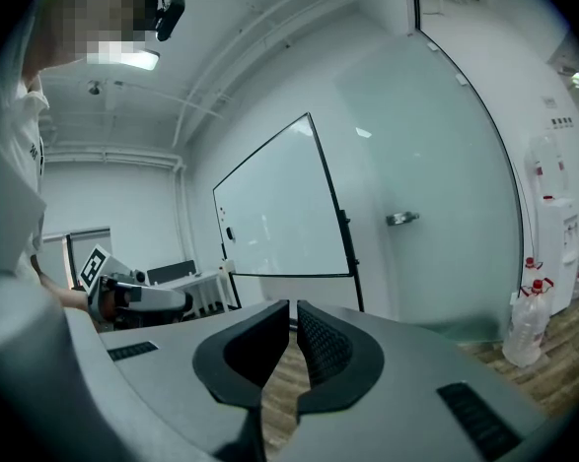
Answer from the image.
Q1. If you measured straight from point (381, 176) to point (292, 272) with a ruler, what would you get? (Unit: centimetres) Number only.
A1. 88.2

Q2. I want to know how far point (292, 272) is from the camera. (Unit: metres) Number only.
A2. 0.926

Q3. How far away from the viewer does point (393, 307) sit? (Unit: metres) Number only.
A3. 0.971

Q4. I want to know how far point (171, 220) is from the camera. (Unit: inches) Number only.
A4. 86.8

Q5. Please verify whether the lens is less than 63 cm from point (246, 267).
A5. no

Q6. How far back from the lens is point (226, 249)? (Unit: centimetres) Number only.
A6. 140.6

